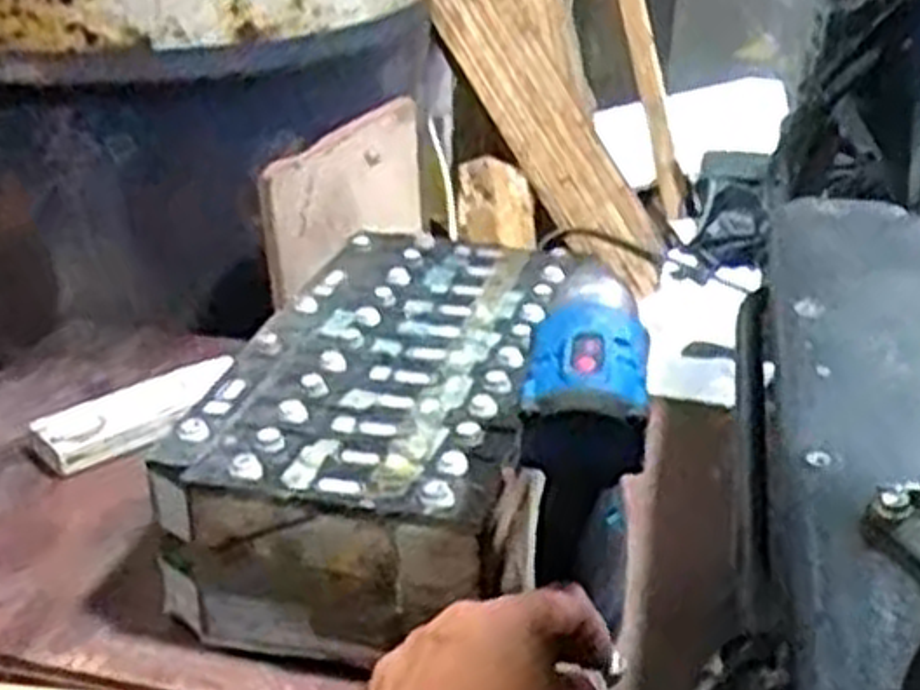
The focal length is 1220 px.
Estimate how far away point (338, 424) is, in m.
0.67
